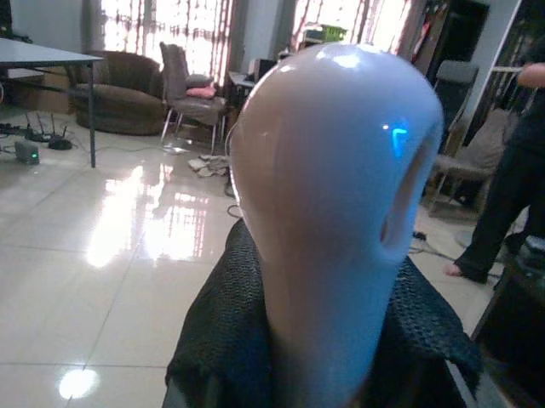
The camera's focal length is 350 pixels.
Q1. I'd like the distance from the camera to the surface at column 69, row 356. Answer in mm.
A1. 936 millimeters

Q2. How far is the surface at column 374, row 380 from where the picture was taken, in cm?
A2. 7 centimeters

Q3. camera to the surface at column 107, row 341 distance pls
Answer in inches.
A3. 39 inches

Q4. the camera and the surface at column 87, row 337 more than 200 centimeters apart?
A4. no

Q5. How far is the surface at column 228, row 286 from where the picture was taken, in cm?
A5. 6 centimeters

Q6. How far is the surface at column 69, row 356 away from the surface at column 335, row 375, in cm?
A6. 111 centimeters

